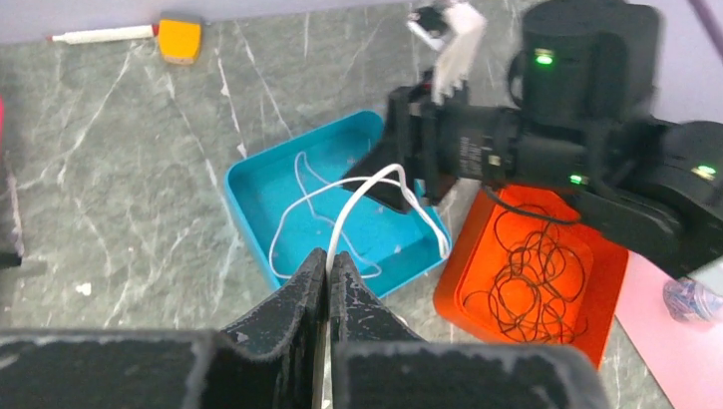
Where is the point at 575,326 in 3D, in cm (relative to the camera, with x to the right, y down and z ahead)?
(26.3, 15.0, 53.2)

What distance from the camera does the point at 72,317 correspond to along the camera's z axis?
0.391m

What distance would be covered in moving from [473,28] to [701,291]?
0.491 m

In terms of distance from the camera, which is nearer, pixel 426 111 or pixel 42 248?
pixel 426 111

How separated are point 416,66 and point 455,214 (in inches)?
8.03

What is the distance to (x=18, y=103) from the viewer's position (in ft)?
1.387

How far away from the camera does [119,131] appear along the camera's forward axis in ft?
1.457

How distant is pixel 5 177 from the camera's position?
40.3 cm

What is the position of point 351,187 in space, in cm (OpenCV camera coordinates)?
(-0.9, -1.6, 38.8)

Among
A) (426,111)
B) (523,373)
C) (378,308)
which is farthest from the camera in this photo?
(426,111)

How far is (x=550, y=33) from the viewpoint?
23.7 centimetres

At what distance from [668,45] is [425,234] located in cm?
51.3

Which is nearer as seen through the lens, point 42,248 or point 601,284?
point 42,248

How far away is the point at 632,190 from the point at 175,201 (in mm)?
400

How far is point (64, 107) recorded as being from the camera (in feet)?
1.425

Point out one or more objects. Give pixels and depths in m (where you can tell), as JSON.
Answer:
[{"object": "orange tray", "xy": [457, 282], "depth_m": 0.456}, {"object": "white cable", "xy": [392, 170]}]

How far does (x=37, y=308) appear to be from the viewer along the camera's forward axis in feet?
1.261

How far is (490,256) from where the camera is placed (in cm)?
52.7
